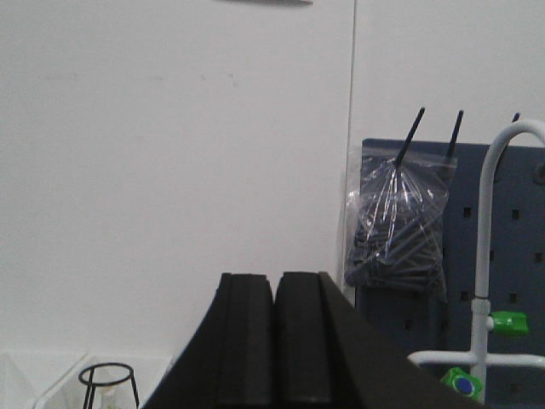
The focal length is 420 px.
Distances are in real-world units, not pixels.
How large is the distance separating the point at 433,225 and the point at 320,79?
1.128ft

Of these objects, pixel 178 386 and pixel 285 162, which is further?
pixel 285 162

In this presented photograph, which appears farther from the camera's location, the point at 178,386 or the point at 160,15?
the point at 160,15

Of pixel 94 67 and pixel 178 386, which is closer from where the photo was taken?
pixel 178 386

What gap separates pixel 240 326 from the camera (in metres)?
0.089

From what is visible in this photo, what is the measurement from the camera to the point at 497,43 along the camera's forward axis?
834mm

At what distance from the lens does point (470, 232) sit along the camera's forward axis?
2.608 feet

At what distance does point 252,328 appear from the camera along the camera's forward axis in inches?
3.50

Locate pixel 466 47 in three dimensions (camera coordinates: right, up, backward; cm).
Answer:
(37.8, 28.1, -83.1)

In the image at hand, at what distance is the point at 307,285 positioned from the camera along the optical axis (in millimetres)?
107

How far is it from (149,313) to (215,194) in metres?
0.254

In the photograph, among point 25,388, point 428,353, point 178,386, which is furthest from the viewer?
point 25,388

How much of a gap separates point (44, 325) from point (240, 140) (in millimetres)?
501

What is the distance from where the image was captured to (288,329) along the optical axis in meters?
0.090

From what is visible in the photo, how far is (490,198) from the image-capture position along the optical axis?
0.658 metres

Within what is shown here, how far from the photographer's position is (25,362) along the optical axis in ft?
2.557

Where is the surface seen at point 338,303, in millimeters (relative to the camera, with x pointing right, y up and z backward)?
(15, -26, -97)

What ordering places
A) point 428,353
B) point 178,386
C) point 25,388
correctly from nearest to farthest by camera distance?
point 178,386 < point 428,353 < point 25,388

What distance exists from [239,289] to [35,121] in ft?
2.742

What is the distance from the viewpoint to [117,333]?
796mm

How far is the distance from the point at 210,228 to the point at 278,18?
0.426 meters

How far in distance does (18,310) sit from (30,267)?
0.267 feet

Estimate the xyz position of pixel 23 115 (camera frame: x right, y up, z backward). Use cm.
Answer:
(-46.5, 14.2, -79.9)
